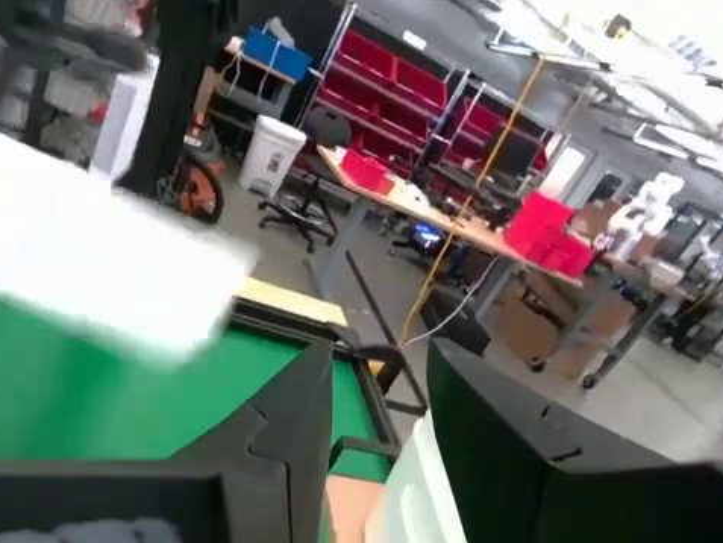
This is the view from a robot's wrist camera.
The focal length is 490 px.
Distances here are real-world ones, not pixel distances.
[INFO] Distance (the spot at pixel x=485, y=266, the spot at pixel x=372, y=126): 1.58 m.
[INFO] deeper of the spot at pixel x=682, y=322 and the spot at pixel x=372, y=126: The spot at pixel x=682, y=322.
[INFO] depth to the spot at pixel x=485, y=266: 3.67 m.
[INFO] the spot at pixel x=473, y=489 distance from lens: 0.08 m.
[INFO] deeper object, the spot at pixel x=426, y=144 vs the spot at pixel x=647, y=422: The spot at pixel x=426, y=144.
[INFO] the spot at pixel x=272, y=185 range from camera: 3.91 m.
